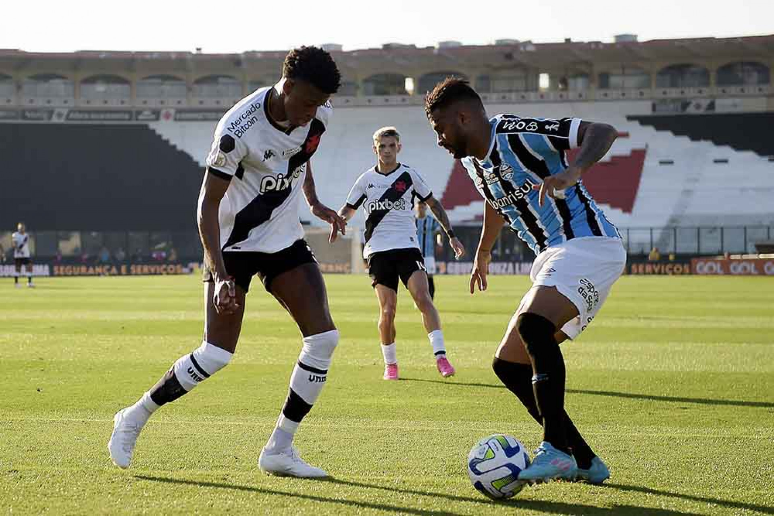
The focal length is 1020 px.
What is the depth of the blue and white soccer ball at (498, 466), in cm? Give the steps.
Opposite edges: (499, 433), (499, 500)
Physical size: about 31.7 cm
Size in pixels = 500 - 433 = 67 px
Depth = focal length * physical size / size in pixels = 1020 * 31.7 / 67 = 482.6 cm
